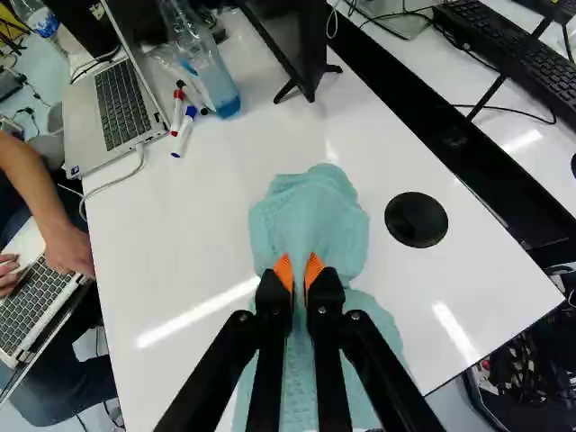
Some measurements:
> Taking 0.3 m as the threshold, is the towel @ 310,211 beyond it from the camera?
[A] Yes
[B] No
[B] No
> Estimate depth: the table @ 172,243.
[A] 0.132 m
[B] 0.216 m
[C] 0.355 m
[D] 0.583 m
[C] 0.355 m
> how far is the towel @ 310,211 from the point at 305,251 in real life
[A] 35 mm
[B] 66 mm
[A] 35 mm
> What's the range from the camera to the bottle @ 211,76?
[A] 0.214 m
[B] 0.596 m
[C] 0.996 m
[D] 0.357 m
[D] 0.357 m
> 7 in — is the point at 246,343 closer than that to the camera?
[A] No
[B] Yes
[B] Yes
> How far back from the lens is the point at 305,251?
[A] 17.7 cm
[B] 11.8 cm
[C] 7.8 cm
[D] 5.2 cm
[A] 17.7 cm
